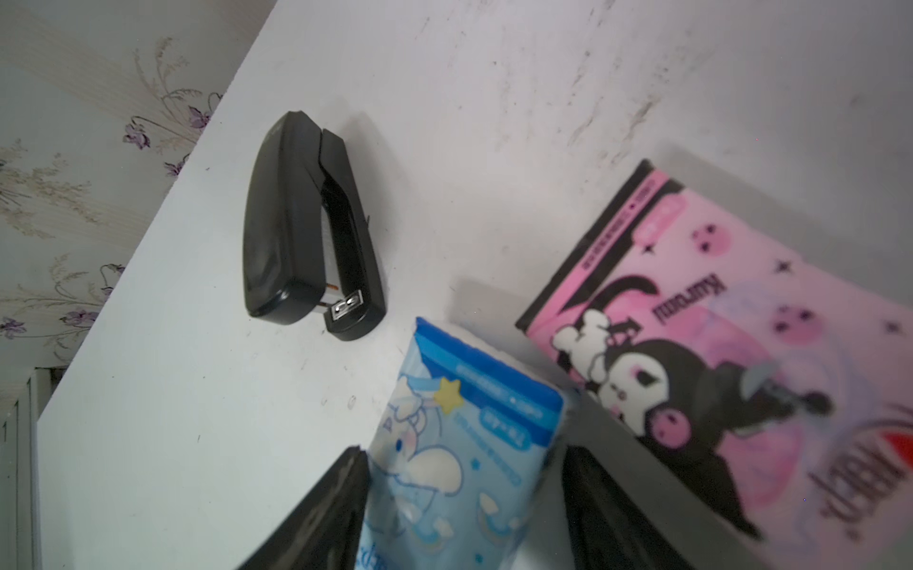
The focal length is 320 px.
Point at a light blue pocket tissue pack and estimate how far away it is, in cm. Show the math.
Location: (474, 409)
Edges: (373, 436), (534, 494)
Apparent span = sqrt((534 - 373)^2 + (494 - 436)^2) = 171 px
True span: about 4.6 cm
Depth = focal length * true span / apparent span = 320 * 4.6 / 171 = 8.6 cm
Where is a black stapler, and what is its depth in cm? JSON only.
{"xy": [306, 226], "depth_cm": 11.7}
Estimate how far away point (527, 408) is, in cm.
7.7
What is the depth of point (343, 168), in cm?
15.6
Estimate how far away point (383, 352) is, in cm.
13.4
